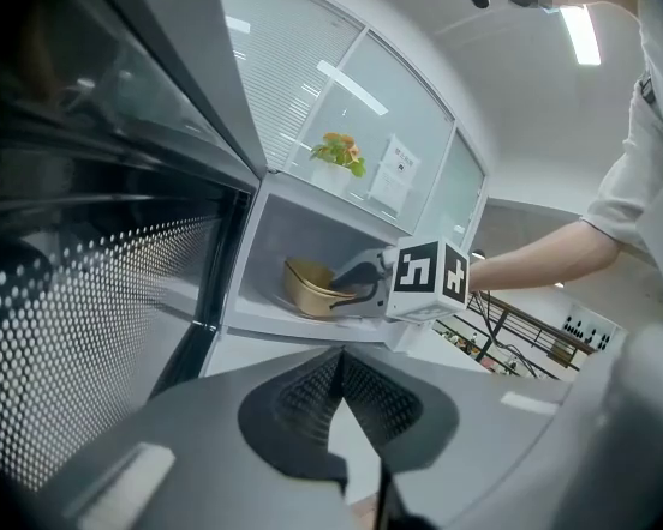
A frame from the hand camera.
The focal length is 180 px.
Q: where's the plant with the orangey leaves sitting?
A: on top of the open cubby, in front of the glass panels
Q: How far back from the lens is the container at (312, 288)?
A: About 298 mm.
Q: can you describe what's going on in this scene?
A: a person in a white top is reaching in from the right with a gripper that has a black and white marker cube on it. the gripper is at a tan bowl inside an open cubby, with a potted plant and a paper sign above. a dark door with a dotted mesh pattern is on the left, and another gripper's jaws are at the bottom.
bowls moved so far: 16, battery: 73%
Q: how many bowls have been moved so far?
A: 16 bowls
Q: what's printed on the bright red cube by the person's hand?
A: the cube is white, with black marker patterns on it
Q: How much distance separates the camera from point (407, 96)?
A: About 957 mm.
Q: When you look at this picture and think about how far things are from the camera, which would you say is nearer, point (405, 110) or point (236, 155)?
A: Point (236, 155).
